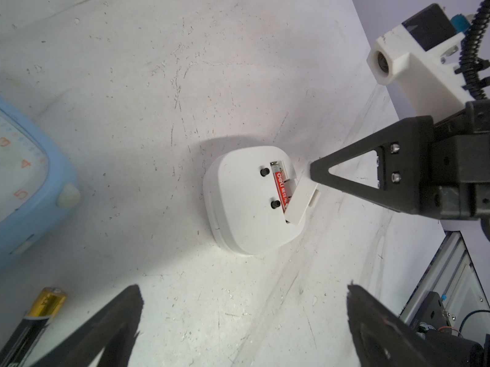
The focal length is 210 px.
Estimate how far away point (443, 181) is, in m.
0.133
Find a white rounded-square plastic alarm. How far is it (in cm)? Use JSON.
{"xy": [251, 230], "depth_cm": 17.4}
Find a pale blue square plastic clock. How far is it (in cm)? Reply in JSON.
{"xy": [16, 179], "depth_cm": 11.3}
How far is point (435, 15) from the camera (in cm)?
15.4
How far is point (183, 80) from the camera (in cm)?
21.5
